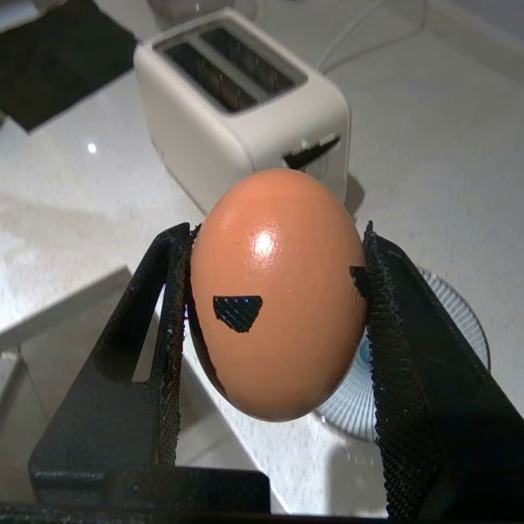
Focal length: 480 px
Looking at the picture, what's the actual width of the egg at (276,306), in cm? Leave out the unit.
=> 3.5
